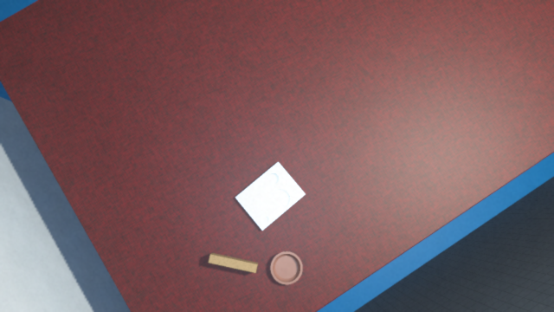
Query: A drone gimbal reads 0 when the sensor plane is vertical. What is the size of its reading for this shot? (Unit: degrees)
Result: 82°
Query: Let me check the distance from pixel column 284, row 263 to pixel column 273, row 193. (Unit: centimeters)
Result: 15.0 cm
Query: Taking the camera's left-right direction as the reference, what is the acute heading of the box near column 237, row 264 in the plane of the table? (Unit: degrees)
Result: 12°
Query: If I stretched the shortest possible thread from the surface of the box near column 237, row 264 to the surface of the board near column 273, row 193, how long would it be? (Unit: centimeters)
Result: 6.8 cm
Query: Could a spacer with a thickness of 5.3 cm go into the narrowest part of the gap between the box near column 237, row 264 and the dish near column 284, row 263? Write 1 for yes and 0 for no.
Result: 0
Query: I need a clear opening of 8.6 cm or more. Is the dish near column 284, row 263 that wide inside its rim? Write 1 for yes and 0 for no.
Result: 0
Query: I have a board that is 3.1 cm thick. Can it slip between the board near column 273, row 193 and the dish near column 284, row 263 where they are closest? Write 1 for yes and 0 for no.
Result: 1
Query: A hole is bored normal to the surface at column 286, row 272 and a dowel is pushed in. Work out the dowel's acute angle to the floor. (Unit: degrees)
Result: 90°
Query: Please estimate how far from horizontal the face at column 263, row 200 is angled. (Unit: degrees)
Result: 0°
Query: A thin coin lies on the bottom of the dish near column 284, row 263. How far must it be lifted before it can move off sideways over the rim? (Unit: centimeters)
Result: 1.2 cm
